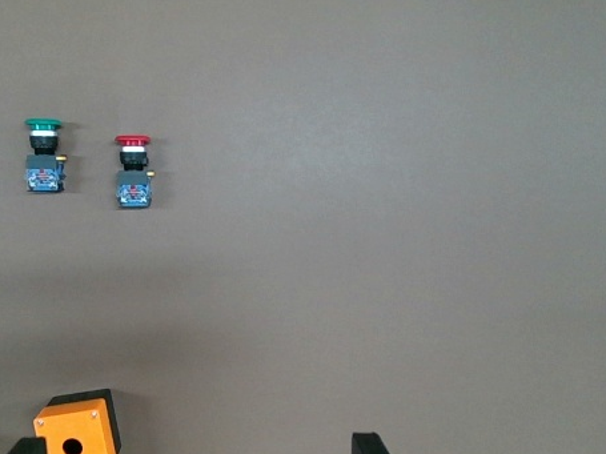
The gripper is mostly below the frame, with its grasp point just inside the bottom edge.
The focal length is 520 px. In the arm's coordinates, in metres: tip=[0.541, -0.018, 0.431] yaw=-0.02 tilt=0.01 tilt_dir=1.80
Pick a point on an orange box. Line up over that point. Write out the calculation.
Orange box: at (76, 424)
Spot straight below the gripper: (223, 268)
Offset right in the image: about -0.161 m
Offset up in the image: about -0.159 m
Image right, in the arm's axes = (cos(yaw), sin(yaw)) = (cos(-0.02), sin(-0.02)) = (1.000, -0.020)
Image up, in the arm's axes = (-sin(yaw), cos(yaw)) = (0.020, 1.000)
Move = offset right * image right + offset up * image up = -0.161 * (1.000, -0.020) + (-0.159) * (0.020, 1.000) = (-0.164, -0.156) m
Goal = tip + move = (0.541, -0.018) + (-0.164, -0.156) = (0.377, -0.174) m
Length of the move = sqrt((-0.164)^2 + (-0.156)^2) = 0.226 m
Already lined up (within 0.02 m)? 0.226 >= 0.02, so no
